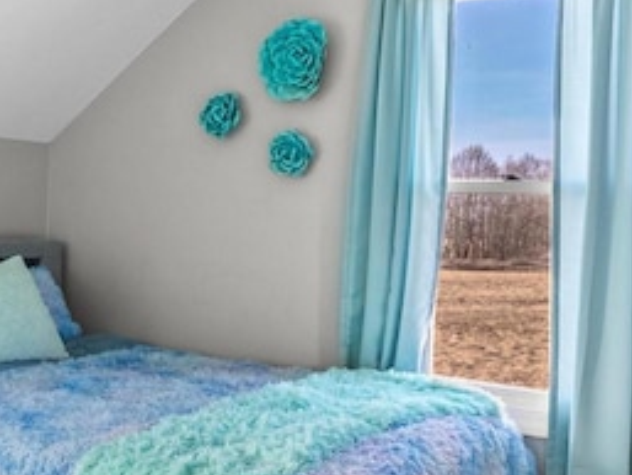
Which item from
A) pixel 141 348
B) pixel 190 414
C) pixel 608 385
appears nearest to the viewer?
pixel 190 414

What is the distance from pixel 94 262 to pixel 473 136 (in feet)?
5.56

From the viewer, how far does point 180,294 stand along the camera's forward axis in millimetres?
3774

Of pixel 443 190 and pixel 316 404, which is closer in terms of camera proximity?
pixel 316 404

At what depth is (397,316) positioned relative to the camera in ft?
10.6

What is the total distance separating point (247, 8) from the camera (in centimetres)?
365

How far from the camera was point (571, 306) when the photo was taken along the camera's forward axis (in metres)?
3.02

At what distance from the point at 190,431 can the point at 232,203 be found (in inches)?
63.6

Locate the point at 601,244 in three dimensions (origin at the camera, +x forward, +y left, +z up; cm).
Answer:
(298, -84, -2)

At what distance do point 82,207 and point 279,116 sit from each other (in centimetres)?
107

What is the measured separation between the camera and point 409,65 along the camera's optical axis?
3265 mm

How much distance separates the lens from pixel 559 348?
3047mm

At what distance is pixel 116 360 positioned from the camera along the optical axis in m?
3.17

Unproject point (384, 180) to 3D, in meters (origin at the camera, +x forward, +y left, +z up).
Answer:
(3.27, -0.22, 0.20)

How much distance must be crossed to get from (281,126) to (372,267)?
2.22ft

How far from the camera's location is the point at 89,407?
2411mm

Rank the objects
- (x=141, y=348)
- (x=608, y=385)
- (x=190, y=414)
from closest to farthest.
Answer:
(x=190, y=414) → (x=608, y=385) → (x=141, y=348)

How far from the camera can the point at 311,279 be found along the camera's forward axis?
3497mm

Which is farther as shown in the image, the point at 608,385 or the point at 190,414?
the point at 608,385

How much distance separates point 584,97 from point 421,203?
59 cm

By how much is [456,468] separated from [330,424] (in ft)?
1.12

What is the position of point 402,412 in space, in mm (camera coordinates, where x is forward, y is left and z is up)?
(2515, -216, -459)

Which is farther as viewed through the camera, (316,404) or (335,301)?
(335,301)
